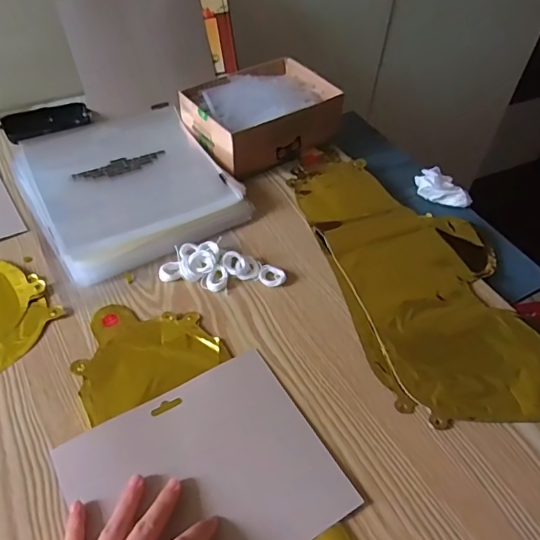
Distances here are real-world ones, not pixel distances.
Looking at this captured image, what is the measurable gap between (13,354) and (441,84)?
4.773 feet

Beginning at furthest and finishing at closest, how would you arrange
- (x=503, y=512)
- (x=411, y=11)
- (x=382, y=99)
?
(x=382, y=99) → (x=411, y=11) → (x=503, y=512)

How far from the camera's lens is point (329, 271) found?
54.1cm

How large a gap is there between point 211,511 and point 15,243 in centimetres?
37.2

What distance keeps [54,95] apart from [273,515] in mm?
673

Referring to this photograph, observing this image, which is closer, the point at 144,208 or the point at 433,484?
the point at 433,484

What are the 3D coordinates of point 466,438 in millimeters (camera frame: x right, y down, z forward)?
(170, 146, 419)

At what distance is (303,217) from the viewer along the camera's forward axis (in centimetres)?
59.7

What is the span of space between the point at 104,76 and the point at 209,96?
16.5cm

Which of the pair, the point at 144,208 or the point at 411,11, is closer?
the point at 144,208

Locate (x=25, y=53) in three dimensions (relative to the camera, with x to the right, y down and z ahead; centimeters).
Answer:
(-34.9, -30.9, 70.0)

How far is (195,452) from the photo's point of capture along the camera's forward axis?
39.7 cm

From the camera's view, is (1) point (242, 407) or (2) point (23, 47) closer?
(1) point (242, 407)

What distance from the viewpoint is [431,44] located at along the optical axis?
146.9cm

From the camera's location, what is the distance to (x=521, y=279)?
55.8 cm

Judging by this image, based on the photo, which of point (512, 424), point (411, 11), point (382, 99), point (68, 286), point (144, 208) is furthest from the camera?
point (382, 99)

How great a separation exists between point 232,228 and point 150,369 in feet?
0.66

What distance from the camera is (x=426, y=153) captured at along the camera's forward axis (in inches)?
64.19

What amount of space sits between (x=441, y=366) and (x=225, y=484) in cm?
22.7

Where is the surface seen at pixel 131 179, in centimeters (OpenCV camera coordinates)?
(-17.0, -11.1, 59.8)

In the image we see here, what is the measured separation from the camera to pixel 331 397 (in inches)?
17.30

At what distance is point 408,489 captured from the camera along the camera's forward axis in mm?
389

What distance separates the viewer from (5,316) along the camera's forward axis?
1.572 ft
